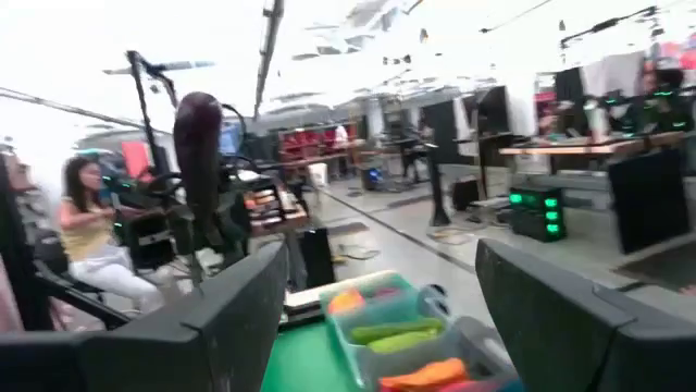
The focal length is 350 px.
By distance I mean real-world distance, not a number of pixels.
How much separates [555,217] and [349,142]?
3083 mm

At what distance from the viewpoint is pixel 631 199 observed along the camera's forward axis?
2.718 metres

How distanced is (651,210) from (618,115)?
868mm

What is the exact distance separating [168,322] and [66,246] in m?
2.880

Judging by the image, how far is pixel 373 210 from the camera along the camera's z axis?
544.5 cm

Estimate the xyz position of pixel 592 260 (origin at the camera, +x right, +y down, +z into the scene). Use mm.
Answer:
(1914, 516, 2741)

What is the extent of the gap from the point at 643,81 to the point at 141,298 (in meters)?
4.403

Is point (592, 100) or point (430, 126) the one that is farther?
point (430, 126)

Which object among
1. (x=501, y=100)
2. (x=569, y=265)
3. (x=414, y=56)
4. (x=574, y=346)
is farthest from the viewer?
(x=414, y=56)

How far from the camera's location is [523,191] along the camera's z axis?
11.337ft

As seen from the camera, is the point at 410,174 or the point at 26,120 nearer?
the point at 26,120

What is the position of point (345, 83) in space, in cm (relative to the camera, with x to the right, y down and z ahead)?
(-4.1, -159.5, 503.5)

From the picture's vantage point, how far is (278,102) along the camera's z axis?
4934 mm

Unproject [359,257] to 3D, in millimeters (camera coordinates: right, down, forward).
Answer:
(116, 645, 3648)

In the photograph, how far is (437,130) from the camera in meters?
5.006

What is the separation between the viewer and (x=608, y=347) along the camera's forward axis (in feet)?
0.196

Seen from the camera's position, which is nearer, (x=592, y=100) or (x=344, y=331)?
(x=344, y=331)

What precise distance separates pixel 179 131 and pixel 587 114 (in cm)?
378.2

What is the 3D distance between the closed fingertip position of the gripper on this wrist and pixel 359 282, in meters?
0.714

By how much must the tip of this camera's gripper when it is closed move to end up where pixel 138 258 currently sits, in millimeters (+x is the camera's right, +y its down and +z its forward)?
(-258, 56, 304)

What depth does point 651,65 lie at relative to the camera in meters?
3.016

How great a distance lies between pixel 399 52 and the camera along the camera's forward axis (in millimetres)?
5078

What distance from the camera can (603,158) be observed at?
290.3 centimetres

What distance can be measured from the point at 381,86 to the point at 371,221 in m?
1.986

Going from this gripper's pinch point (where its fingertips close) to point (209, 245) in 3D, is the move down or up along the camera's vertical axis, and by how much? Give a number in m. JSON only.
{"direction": "down", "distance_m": 0.039}

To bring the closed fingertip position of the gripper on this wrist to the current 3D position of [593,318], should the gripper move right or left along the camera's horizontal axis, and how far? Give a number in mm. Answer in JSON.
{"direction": "right", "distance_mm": 33}

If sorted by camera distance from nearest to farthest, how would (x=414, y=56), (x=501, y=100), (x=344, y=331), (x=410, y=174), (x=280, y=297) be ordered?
(x=280, y=297), (x=344, y=331), (x=501, y=100), (x=414, y=56), (x=410, y=174)
